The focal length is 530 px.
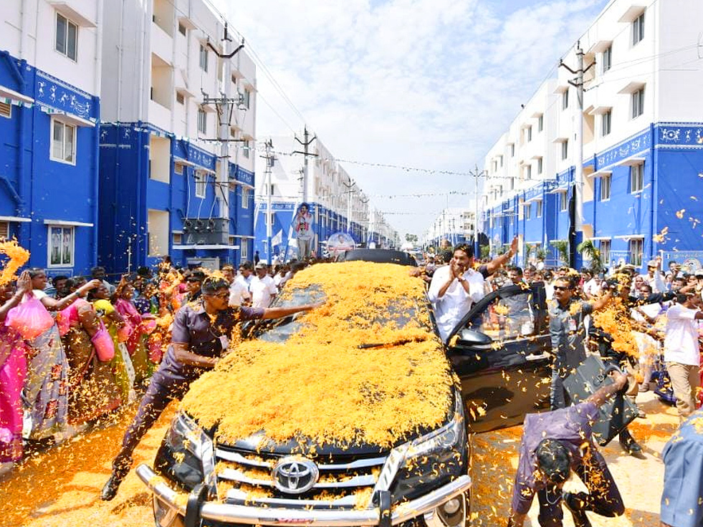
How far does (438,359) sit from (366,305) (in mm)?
1030

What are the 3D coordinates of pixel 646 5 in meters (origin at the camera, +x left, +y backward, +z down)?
(-11.57, -20.17, -10.13)

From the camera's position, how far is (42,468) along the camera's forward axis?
5174mm

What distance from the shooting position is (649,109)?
20.2 metres

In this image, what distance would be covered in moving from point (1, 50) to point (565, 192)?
2995 cm

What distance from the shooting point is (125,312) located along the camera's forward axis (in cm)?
729

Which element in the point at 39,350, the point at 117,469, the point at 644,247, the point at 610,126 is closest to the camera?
the point at 117,469

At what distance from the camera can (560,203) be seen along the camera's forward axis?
3509 centimetres

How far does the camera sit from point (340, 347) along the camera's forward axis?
4349 mm

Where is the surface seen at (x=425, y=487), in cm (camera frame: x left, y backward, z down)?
(-42, -302, 125)

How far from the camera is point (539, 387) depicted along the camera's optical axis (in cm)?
485

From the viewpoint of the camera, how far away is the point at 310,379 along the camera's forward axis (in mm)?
3760

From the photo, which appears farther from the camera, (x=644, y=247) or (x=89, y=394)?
(x=644, y=247)

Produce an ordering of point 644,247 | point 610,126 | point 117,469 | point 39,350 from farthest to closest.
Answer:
point 610,126, point 644,247, point 39,350, point 117,469

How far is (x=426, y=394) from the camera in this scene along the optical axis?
357cm

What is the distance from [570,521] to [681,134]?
19676 millimetres

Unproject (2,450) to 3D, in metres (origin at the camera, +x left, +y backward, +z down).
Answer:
(3.26, -5.15, 1.75)

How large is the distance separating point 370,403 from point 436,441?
0.48 meters

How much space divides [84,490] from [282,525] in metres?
2.73

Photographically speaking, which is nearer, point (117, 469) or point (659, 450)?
point (117, 469)

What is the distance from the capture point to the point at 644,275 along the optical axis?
1818 cm

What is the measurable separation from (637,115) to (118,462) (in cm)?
2327

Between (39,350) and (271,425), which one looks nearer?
(271,425)
